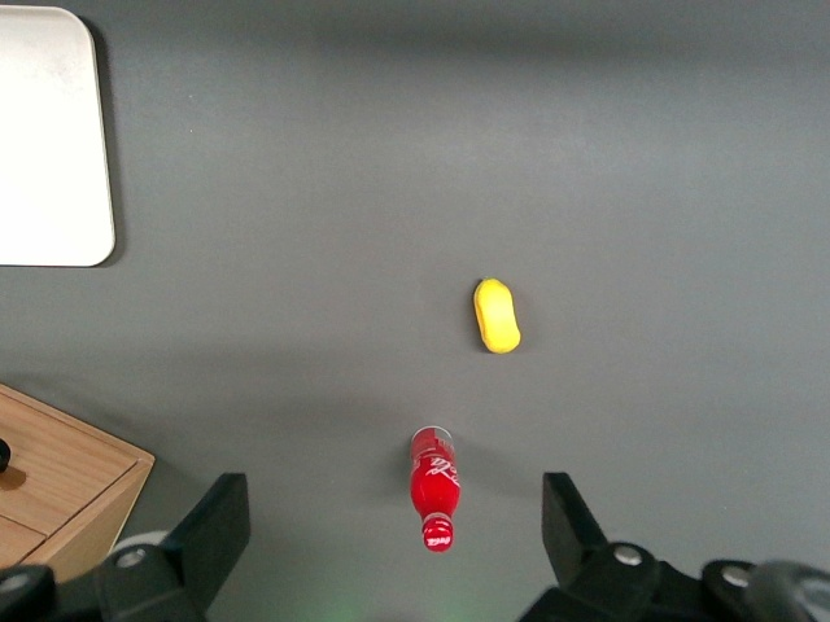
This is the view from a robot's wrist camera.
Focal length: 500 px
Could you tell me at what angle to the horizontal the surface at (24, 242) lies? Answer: 0 deg
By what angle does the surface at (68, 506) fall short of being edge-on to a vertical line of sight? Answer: 1 deg
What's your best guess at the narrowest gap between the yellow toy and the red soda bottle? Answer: 5 inches
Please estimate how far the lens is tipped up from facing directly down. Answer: 11 deg
